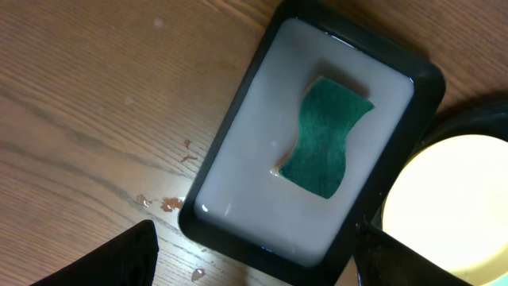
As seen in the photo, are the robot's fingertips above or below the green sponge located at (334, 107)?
below
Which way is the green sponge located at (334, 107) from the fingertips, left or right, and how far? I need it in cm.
right: 8.0 cm
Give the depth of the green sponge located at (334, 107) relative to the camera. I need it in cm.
26.4 cm
